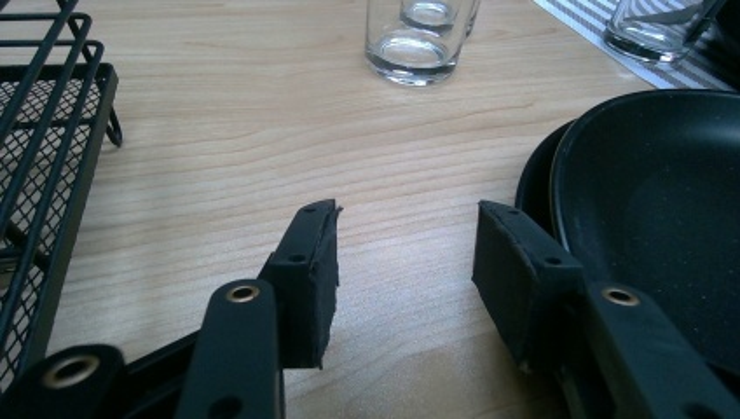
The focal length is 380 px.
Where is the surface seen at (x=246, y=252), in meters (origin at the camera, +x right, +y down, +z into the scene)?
(-0.045, 0.015, 0.136)

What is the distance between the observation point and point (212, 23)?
0.251 meters

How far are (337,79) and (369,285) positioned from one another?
0.136 m

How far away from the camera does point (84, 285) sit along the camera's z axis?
121 millimetres

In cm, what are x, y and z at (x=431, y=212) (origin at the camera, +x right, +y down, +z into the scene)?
(2.5, 0.1, 15.8)

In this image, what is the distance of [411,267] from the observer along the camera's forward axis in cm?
13.9

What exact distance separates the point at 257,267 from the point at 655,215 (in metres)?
0.150

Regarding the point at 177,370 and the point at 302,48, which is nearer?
the point at 177,370

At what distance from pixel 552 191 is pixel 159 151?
0.158 metres

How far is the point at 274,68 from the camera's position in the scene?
22.0 cm

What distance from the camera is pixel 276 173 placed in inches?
6.43

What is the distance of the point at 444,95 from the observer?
219 mm

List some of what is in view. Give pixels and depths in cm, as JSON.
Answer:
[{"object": "large black plate", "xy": [664, 217], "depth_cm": 14.4}]

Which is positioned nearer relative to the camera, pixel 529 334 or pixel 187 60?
pixel 529 334

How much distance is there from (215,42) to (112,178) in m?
0.123

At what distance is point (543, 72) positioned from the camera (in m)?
0.250

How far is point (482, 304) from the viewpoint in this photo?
0.432 ft
